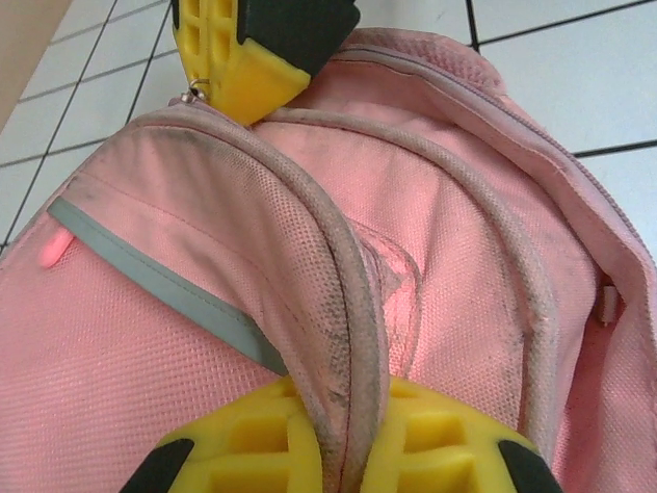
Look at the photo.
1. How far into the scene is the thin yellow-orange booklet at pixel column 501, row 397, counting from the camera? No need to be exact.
not in frame
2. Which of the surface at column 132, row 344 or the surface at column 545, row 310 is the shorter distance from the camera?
the surface at column 545, row 310
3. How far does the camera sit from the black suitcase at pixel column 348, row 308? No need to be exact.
not in frame
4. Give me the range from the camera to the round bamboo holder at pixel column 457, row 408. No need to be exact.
no round bamboo holder in view
